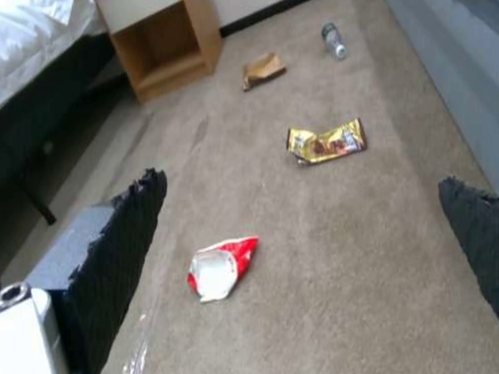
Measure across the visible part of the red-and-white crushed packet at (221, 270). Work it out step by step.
Actual size ≈ 14.2 cm
Edges: (188, 283), (250, 259)
Apparent size = √((250 - 188)² + (283 - 259)²) = 66 px
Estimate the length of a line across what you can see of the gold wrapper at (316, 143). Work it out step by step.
Actual size ≈ 19.6 cm
Edges: (287, 148), (365, 136)
Apparent size = √((365 - 287)² + (148 - 136)²) = 79 px
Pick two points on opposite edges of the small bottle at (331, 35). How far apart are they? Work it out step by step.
Actual size ≈ 14.5 cm
Edges: (326, 23), (341, 59)
Apparent size = √((341 - 326)² + (59 - 23)²) = 39 px
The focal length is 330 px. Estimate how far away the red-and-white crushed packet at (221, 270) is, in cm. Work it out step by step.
Depth = focal length · actual size / apparent size = 330 · 14.2 / 66 = 71.0 cm
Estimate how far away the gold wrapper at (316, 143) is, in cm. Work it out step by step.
Depth = focal length · actual size / apparent size = 330 · 19.6 / 79 = 81.9 cm
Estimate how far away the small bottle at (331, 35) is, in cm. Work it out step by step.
Depth = focal length · actual size / apparent size = 330 · 14.5 / 39 = 122.7 cm
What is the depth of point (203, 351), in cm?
61.0
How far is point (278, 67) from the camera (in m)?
1.249
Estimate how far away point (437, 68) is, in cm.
78.8
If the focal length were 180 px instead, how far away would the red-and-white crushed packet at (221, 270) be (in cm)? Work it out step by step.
Depth = focal length · actual size / apparent size = 180 · 14.2 / 66 = 38.7 cm
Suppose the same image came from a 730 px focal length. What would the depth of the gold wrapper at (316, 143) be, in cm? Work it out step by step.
Depth = focal length · actual size / apparent size = 730 · 19.6 / 79 = 181.1 cm
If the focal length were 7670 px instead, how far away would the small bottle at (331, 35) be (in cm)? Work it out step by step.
Depth = focal length · actual size / apparent size = 7670 · 14.5 / 39 = 2851.7 cm
